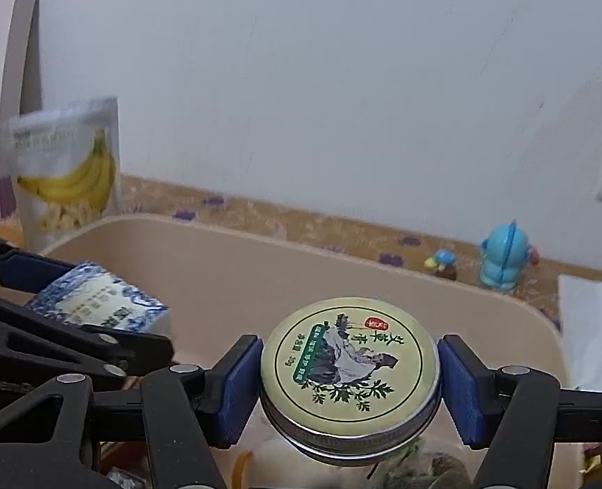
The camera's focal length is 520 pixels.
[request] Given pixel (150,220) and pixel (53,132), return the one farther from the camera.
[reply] pixel (53,132)
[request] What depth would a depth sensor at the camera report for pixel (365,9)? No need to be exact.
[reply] 52 cm
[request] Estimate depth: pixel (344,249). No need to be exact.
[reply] 56 cm
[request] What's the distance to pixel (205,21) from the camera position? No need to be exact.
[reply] 58 cm
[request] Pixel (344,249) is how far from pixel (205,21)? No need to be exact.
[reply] 32 cm
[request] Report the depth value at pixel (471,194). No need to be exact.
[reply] 57 cm
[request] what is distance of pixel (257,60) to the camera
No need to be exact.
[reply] 58 cm
